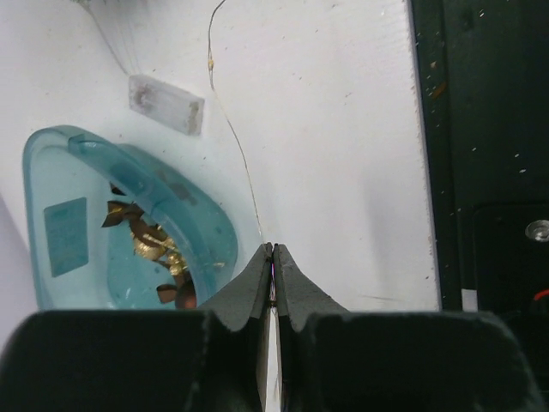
The surface at 123,35 appears at a camera distance of 317 millimeters.
Of the surface at 121,134 and the surface at 14,202, the one sitting further away is the surface at 14,202.
The direct distance between the surface at 14,202 and the surface at 66,275 works out to 231 millimeters.
The estimated distance from the surface at 121,134 to the surface at 476,43 is 339 millimeters.
Taking depth into account, the surface at 16,284 and the surface at 365,238 are 677 millimeters apart.
From the lens, the surface at 365,238 is about 272 millimeters away.
Between the surface at 66,275 and the surface at 16,284, the lens is nearest to the surface at 66,275.
